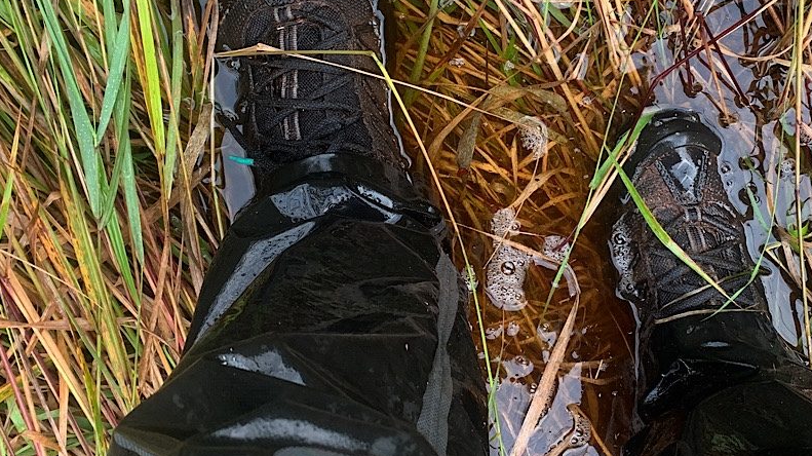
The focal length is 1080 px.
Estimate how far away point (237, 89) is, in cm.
74.2
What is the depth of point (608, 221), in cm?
77.8
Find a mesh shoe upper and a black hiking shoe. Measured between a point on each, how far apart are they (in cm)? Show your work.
Mesh shoe upper: at (304, 15), depth: about 72.6 cm
Black hiking shoe: at (698, 296), depth: about 74.7 cm
Difference in the image plane: about 32.9 cm
Depth difference = 74.7 - 72.6 = 2.1 cm
Straight-line distance = sqrt(difference in the image plane^2 + depth difference^2) = sqrt(32.9^2 + 2.1^2) = 33.0 cm
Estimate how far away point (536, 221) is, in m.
0.76
